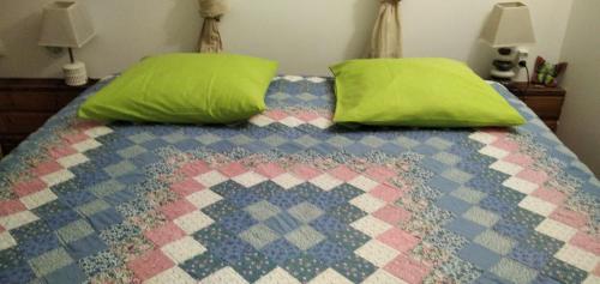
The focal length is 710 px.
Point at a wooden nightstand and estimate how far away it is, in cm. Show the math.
Pixel: (541, 101)
Edges: (511, 83), (559, 113)
Size in the image = √((559 − 511)² + (113 − 83)²) = 57 px
Physical size ≈ 23.4 cm
Distance from the camera = focal length × physical size ÷ size in the image = 710 × 23.4 ÷ 57 = 291.5 cm
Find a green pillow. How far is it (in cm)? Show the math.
Pixel: (184, 91)
Edges: (81, 108), (270, 79)
Size in the image = √((270 − 81)² + (108 − 79)²) = 191 px
Physical size ≈ 64.8 cm
Distance from the camera = focal length × physical size ÷ size in the image = 710 × 64.8 ÷ 191 = 240.9 cm
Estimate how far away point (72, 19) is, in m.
2.778
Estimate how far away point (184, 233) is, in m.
1.856
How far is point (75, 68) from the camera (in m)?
2.890
